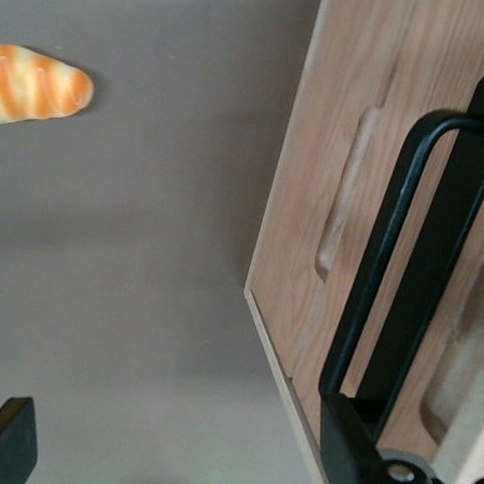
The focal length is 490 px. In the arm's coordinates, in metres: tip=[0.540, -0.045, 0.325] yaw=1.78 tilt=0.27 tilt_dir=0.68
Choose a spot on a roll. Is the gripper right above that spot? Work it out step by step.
Roll: pixel (5, 84)
Where the gripper would land: (152, 145)
Gap right in the image ≈ -0.114 m
Gap up in the image ≈ 0.064 m
Image right, in the arm's axes = (cos(yaw), sin(yaw)) = (cos(1.78), sin(1.78)) = (-0.208, 0.978)
Image up, in the arm's axes = (-sin(yaw), cos(yaw)) = (-0.978, -0.208)
Move = gap right × image right + gap up × image up = -0.114 × (-0.208, 0.978) + 0.064 × (-0.978, -0.208) = (-0.039, -0.125) m
Goal = tip + move = (0.540, -0.045) + (-0.039, -0.125) = (0.501, -0.170) m
Length of the move = √((-0.039)² + (-0.125)²) = 0.131 m
Lined up (within 0.02 m)? 0.131 ≥ 0.02, so no
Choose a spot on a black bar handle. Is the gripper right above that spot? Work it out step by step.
Black bar handle: pixel (420, 255)
Where the gripper would land: (152, 145)
Gap right in the image ≈ 0.128 m
Gap up in the image ≈ 0.000 m
Image right, in the arm's axes = (cos(yaw), sin(yaw)) = (cos(1.78), sin(1.78)) = (-0.208, 0.978)
Image up, in the arm's axes = (-sin(yaw), cos(yaw)) = (-0.978, -0.208)
Move = gap right × image right + gap up × image up = 0.128 × (-0.208, 0.978) + 0.000 × (-0.978, -0.208) = (-0.027, 0.125) m
Goal = tip + move = (0.540, -0.045) + (-0.027, 0.125) = (0.513, 0.080) m
Length of the move = √((-0.027)² + 0.125²) = 0.128 m
Lined up (within 0.02 m)? 0.128 ≥ 0.02, so no
